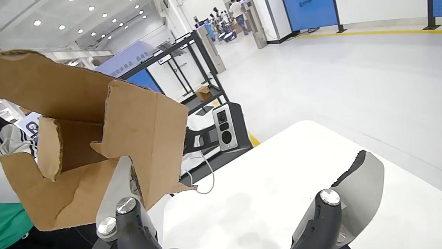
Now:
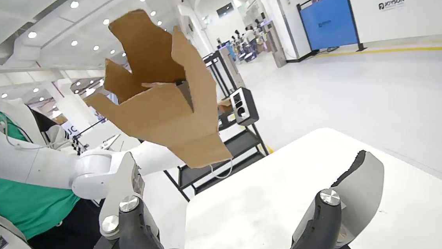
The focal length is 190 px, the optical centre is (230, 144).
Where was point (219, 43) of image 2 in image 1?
[197, 22]
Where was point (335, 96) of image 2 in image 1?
[317, 80]
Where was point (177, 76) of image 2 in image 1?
moved
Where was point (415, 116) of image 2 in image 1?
[394, 101]
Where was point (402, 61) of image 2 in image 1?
[382, 45]
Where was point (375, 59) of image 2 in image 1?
[356, 42]
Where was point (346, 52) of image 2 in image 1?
[326, 33]
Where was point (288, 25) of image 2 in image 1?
[268, 4]
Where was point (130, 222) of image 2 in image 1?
on the gripper
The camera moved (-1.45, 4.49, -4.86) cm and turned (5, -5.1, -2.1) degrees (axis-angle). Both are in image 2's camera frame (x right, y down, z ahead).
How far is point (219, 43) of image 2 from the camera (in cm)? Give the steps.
In image 1: (197, 22)
Lens distortion: too large to triangulate
Depth by eye ≈ 542.5 cm
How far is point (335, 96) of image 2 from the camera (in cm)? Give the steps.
In image 1: (317, 80)
Lens distortion: too large to triangulate
Depth by eye ≈ 225.0 cm
